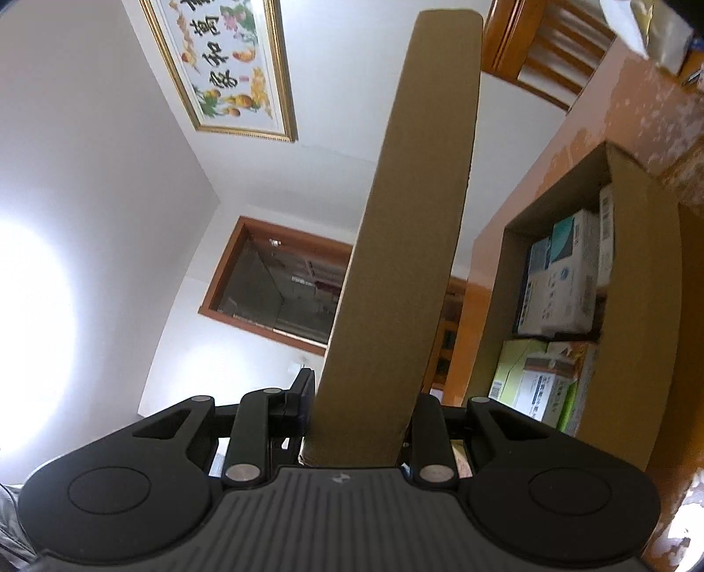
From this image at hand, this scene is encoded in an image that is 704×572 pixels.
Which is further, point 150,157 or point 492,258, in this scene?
point 150,157

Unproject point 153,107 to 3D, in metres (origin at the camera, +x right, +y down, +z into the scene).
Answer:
(-0.972, -1.010, 1.272)

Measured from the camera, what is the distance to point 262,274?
3311mm

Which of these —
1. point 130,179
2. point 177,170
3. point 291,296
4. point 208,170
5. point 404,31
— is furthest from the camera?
point 291,296

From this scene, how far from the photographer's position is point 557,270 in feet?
0.942

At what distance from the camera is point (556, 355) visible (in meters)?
0.245

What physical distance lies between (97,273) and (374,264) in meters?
1.775

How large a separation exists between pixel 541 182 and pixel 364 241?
0.557 meters

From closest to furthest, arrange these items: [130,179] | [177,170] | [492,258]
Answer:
[492,258], [130,179], [177,170]

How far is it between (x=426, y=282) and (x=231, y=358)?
2.205m

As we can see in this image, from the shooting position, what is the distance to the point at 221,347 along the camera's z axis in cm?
213.4

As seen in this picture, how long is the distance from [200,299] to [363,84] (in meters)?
1.787

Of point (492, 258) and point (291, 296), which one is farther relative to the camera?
point (291, 296)

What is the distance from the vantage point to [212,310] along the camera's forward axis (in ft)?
7.200

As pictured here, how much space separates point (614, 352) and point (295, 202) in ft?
7.079

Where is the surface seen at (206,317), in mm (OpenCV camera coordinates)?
(-949, 111, 2184)

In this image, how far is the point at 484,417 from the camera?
78 mm

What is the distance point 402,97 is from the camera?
0.084 metres

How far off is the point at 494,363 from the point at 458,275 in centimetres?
207.5

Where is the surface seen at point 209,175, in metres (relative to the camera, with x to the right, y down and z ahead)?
(-0.924, -0.892, 2.059)

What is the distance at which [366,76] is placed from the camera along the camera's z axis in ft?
3.361

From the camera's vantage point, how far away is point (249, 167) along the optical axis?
1.854 meters
